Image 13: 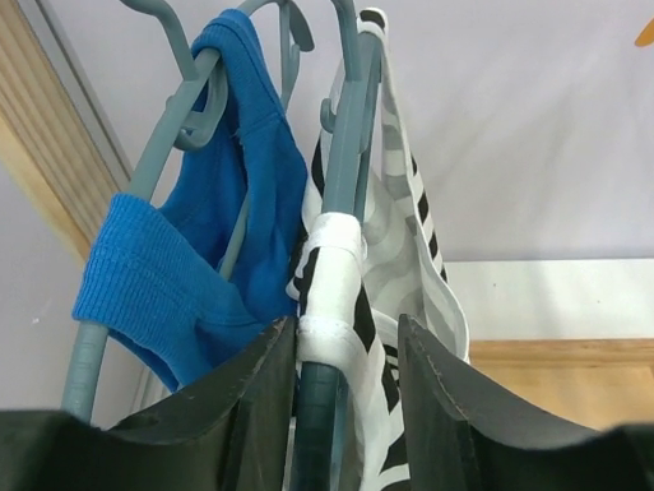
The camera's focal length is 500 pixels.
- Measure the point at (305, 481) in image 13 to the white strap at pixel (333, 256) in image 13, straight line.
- Just about 0.063 metres.
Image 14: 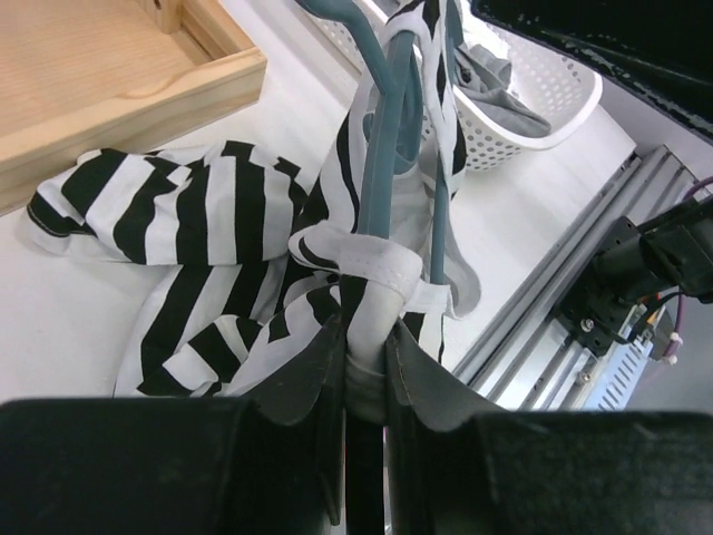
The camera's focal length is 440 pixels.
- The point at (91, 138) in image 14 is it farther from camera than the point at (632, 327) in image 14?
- nope
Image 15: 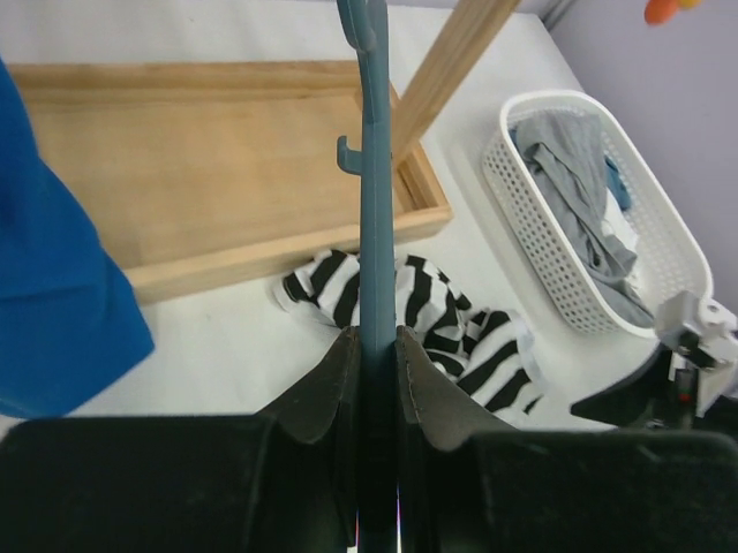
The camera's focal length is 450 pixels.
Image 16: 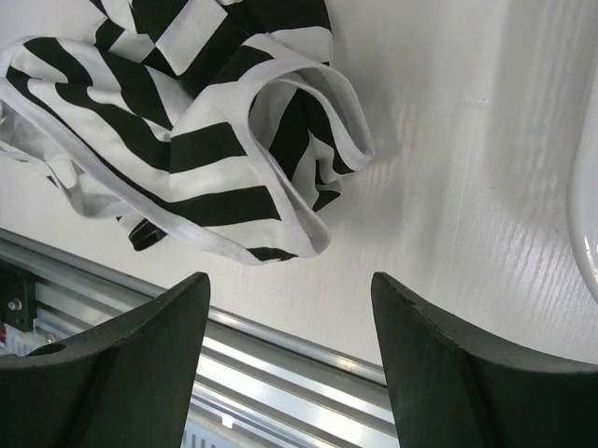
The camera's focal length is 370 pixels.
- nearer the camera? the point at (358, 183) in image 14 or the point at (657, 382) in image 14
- Pretty sure it's the point at (358, 183) in image 14.
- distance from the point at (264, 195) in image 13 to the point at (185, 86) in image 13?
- About 0.085 metres apart.
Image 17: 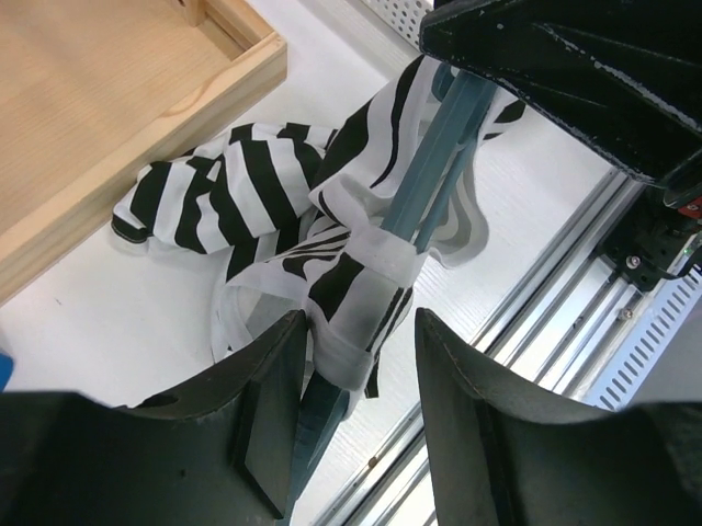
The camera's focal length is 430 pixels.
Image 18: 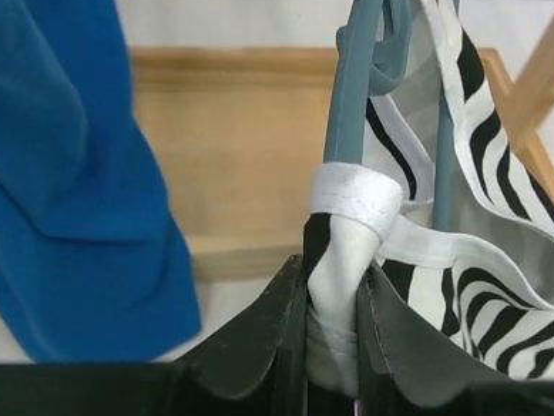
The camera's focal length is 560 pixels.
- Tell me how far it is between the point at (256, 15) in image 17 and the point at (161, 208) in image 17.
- Looks like 0.189 metres.
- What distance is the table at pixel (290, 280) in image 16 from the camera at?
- Roughly 0.264 metres.
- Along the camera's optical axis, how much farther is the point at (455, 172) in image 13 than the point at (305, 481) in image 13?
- The point at (455, 172) in image 13 is farther by 0.519 metres.
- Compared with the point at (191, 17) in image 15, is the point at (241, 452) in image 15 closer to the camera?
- yep
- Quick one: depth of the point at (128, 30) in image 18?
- It's about 0.650 metres away.
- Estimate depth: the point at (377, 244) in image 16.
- 0.232 metres or so.
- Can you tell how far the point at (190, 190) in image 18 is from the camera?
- It's about 0.525 metres away.
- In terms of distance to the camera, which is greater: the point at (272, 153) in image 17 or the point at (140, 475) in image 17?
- The more distant is the point at (272, 153) in image 17.
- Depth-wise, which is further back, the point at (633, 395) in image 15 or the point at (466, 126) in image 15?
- The point at (466, 126) in image 15, it's more distant.
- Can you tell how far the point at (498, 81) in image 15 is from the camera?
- Maybe 0.747 metres.
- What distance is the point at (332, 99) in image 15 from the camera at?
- Estimated at 0.588 metres.
